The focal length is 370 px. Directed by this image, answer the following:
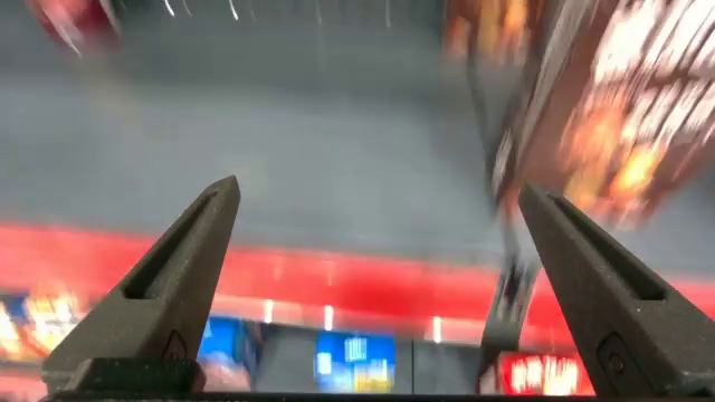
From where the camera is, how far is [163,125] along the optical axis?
0.942 feet

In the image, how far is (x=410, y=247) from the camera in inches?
8.51

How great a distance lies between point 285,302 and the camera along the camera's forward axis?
224 mm

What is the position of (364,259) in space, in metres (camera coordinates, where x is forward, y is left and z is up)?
(0.210, -0.006, -0.034)

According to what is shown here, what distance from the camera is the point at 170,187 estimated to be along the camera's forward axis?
0.25 m

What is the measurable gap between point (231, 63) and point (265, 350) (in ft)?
1.43

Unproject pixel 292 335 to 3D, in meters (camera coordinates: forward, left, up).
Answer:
(0.592, 0.101, -0.219)

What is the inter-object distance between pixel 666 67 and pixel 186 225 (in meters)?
0.19

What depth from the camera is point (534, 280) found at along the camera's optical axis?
203mm

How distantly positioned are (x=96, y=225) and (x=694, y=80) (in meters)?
0.32

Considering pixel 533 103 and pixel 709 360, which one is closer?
pixel 709 360

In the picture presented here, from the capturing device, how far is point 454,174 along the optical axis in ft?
0.84

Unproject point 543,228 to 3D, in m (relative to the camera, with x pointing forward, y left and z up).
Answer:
(0.107, -0.056, -0.008)

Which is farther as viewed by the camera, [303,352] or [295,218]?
[303,352]

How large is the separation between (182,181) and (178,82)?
128mm

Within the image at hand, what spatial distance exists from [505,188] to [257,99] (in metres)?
0.21

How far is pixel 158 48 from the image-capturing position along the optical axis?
0.36m

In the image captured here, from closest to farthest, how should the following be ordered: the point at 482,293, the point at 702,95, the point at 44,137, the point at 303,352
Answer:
the point at 702,95, the point at 482,293, the point at 44,137, the point at 303,352

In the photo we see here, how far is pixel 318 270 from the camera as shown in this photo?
21.0 cm

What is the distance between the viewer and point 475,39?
0.36 meters

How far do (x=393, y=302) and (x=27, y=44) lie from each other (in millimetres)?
432

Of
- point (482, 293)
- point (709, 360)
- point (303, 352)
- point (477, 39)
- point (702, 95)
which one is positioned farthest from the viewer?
point (303, 352)

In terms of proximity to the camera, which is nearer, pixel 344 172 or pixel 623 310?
pixel 623 310
